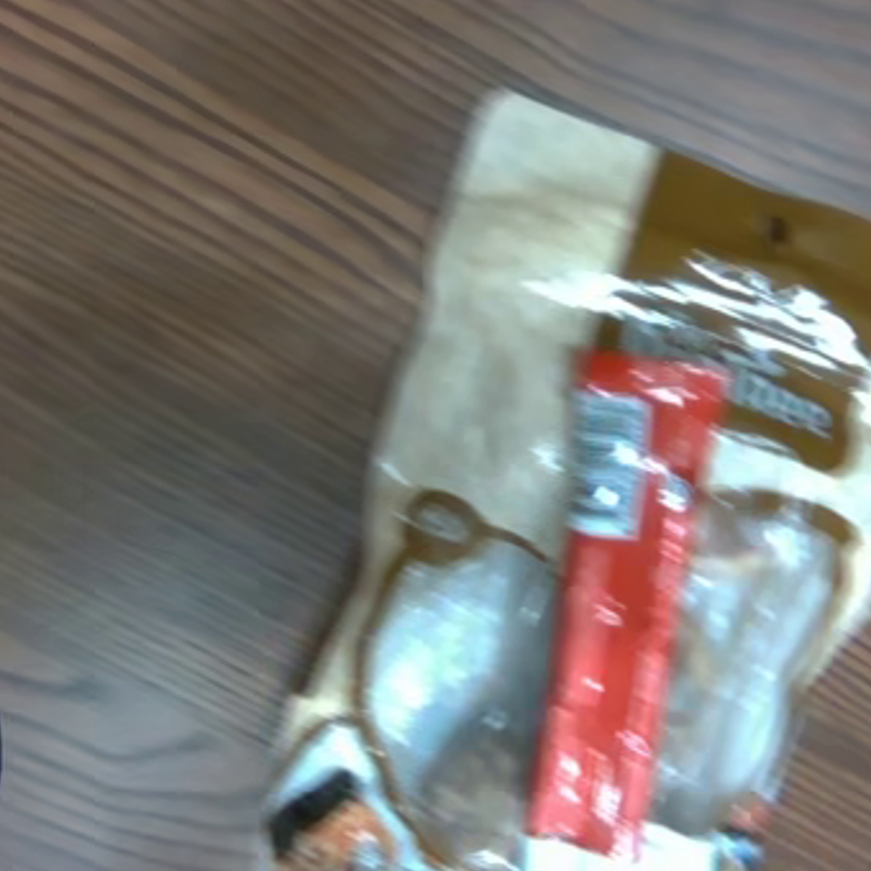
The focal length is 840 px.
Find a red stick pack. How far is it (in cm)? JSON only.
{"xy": [646, 398], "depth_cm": 19.0}
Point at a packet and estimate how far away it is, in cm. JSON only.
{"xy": [618, 254], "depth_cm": 20.1}
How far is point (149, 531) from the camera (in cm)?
23.3
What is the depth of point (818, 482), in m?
0.20
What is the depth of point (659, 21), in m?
0.20
